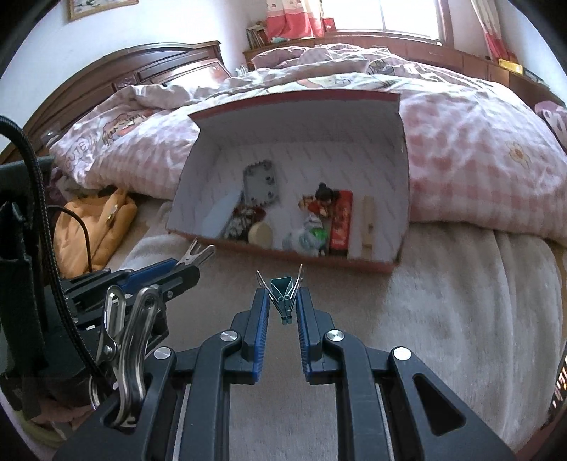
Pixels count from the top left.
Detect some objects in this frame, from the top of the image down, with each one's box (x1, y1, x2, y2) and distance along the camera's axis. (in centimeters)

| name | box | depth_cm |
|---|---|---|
| white cardboard box | [167, 89, 409, 272] | 25.4 |
| gray plastic part | [243, 160, 279, 207] | 27.6 |
| small doll figurine | [298, 183, 340, 218] | 23.2 |
| light blue object | [199, 188, 242, 239] | 27.7 |
| red rectangular packet | [329, 190, 353, 257] | 22.0 |
| wooden stick | [361, 196, 375, 260] | 21.7 |
| small doll figurine | [282, 212, 328, 257] | 17.7 |
| round beige object | [248, 221, 273, 249] | 23.6 |
| light blue object | [282, 228, 326, 257] | 17.6 |

